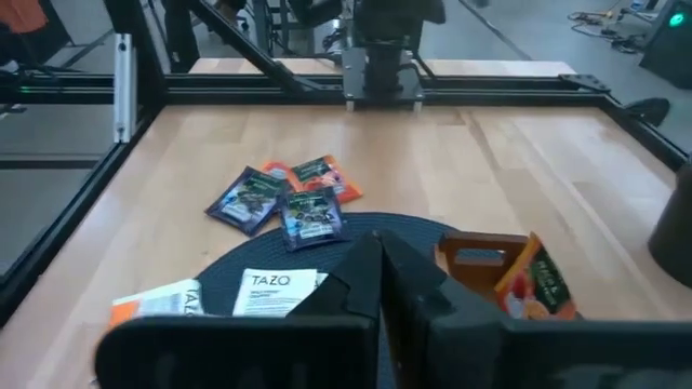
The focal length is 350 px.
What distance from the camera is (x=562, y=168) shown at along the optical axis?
458mm

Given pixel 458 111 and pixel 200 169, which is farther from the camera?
pixel 458 111

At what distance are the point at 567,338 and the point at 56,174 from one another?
6.841 ft

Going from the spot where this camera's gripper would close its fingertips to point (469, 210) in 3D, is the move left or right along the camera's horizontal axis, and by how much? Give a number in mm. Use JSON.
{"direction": "right", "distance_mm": 127}

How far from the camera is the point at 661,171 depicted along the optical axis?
459 millimetres

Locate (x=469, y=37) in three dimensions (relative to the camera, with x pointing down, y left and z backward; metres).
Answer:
(-1.419, -1.106, -3.170)

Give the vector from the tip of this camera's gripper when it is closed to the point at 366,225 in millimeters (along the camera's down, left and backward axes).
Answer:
(15, -9, -265)

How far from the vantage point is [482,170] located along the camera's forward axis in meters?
0.452

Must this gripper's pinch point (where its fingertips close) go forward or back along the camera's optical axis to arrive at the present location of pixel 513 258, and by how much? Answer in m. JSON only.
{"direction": "forward", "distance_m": 0.176}

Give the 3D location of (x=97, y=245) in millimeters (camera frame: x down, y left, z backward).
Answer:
(51, 248, -346)

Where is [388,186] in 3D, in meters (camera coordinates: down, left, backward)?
(-0.009, -0.049, -0.423)

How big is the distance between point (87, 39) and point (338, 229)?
3.146 meters

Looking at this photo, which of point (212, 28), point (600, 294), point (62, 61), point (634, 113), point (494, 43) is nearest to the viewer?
point (600, 294)

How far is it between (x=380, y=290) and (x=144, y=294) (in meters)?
0.300

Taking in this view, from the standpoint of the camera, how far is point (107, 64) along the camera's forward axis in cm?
230.4

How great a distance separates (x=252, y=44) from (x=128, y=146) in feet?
0.725

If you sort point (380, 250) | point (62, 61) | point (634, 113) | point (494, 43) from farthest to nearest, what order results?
point (494, 43) → point (62, 61) → point (634, 113) → point (380, 250)

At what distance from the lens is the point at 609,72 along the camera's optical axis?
109.81 inches

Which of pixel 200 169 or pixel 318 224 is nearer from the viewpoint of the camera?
pixel 318 224

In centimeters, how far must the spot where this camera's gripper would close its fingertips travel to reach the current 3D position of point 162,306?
25.3

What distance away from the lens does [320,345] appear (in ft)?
0.113

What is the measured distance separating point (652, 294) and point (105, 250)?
1.694ft

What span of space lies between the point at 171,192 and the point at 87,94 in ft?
0.922

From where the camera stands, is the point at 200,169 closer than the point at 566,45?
Yes

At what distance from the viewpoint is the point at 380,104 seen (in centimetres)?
55.4

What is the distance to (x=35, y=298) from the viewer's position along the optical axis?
0.990 feet

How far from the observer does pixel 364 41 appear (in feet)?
1.687
